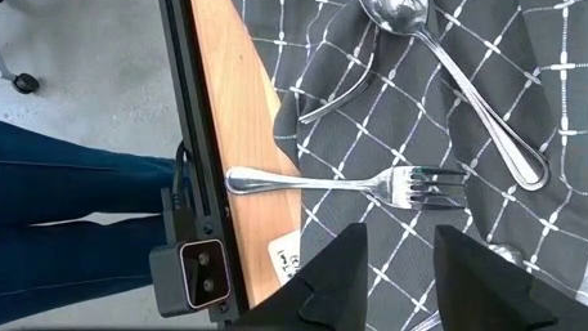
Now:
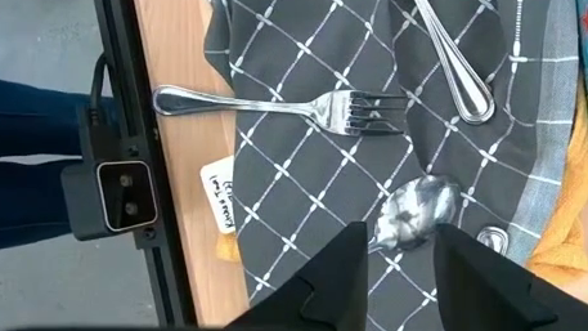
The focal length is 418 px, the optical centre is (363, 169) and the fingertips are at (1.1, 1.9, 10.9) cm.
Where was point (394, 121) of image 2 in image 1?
[454, 196]
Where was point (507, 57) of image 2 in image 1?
[556, 131]
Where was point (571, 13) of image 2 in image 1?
out of view
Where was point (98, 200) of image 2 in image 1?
[181, 279]
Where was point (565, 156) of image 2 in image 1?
out of view
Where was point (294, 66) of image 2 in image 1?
[354, 146]
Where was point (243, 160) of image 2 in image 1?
[309, 235]
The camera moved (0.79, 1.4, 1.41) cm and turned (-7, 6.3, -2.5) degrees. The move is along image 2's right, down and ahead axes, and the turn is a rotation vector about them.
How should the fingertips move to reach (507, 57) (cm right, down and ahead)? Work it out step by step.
Match in image 1: (556, 131)
Lens distortion: small
Corrected for the turn = (556, 131) rotated by (7, -6.3, 2.5) degrees = (508, 89)
Parallax in y = 89 − 57 = 32 px
Pixels from centre = 89 − 169 = -80 px
Depth = (focal length × move down − pixels from centre × move ahead) / parallax = (418 × 1.4 − (-80) × 1.41) / 32 = (585.2 − (-112.8)) / 32 = 698 / 32 = 21.8 cm
Right of the camera = (x − centre x) × depth / focal length = (507 − 363) × 21.8 / 418 = 7.5 cm
Down from the camera = (y − centre y) × depth / focal length = (57 − 169) × 21.8 / 418 = -5.8 cm
Offset = (right, down, depth) − fingertips = (7.5, -5.8, 21.8) − (1.1, 1.9, 10.9) = (6.4, -7.7, 10.9) cm
Between the fingers? no
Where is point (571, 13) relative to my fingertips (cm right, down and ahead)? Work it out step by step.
Match in image 1: out of view, so can't triangulate
Depth ≈ 22.5 cm
Right of the camera ≈ 11.4 cm
Down from the camera ≈ -8.5 cm
Offset = (right, down, depth) − fingertips = (11.4, -8.5, 22.5) − (1.1, 1.9, 10.9) = (10.3, -10.4, 11.6) cm
Between the fingers? no
